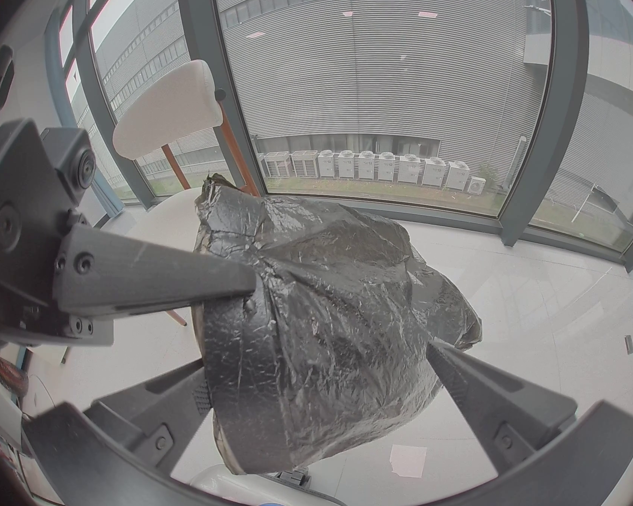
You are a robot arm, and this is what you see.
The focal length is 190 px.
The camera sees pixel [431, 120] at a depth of 61.8 cm.
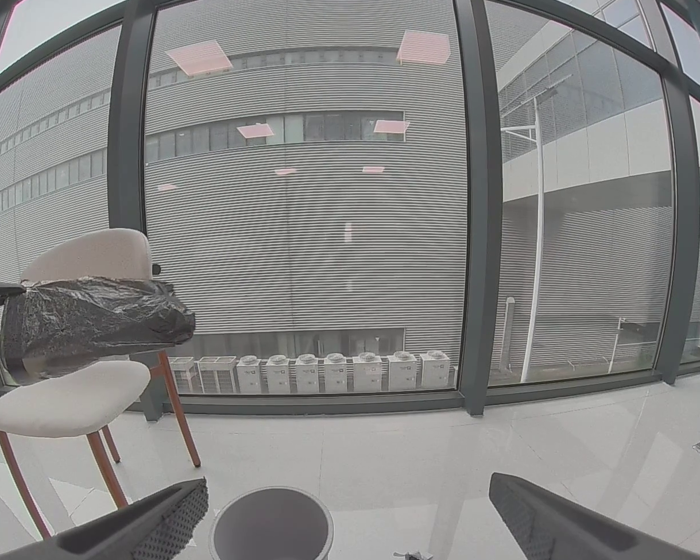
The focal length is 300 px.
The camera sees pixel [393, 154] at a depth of 117.9 cm.
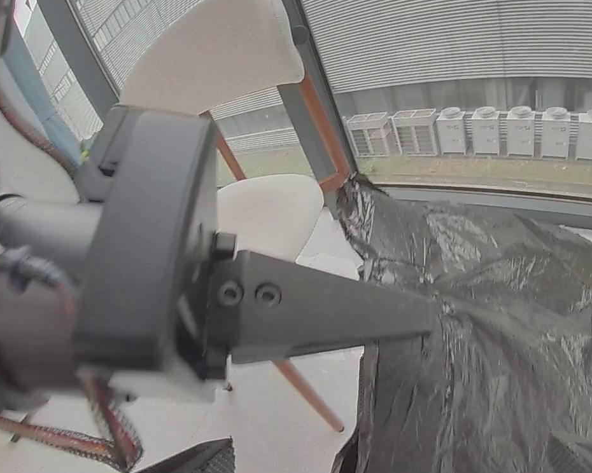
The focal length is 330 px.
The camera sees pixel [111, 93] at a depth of 181.9 cm.
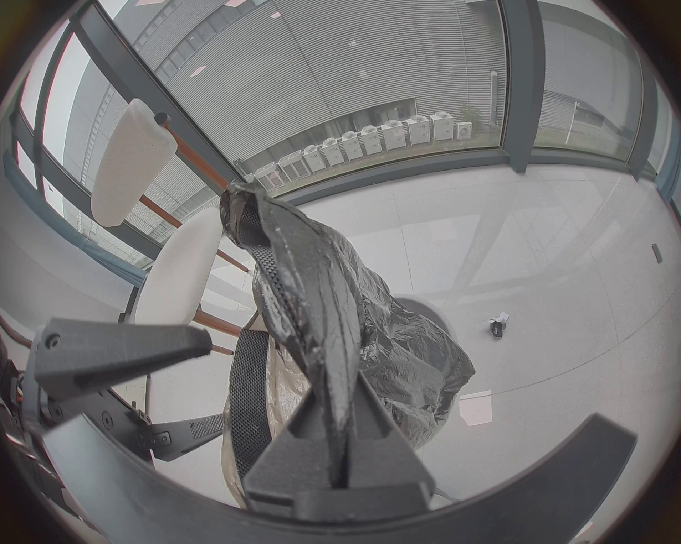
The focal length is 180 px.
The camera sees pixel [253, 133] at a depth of 68.9 cm.
